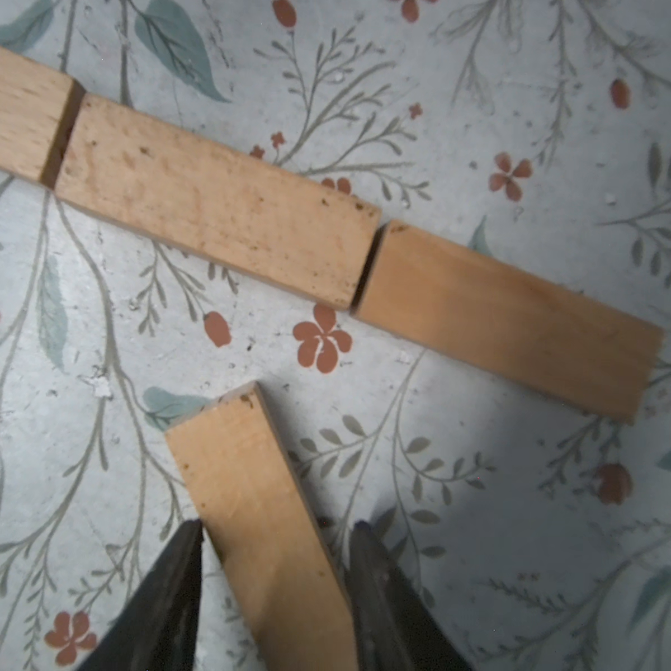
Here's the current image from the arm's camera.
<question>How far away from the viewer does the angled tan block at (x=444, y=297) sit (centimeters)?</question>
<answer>9 centimeters, roughly.</answer>
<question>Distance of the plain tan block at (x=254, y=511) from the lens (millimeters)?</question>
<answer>Close to 92 millimeters.</answer>
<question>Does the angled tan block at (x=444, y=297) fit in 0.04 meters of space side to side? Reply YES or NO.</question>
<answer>YES.</answer>
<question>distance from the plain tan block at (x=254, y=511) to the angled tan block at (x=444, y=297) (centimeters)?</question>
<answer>Just about 7 centimeters.</answer>
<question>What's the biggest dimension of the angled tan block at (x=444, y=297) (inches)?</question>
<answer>It comes to about 3 inches.</answer>
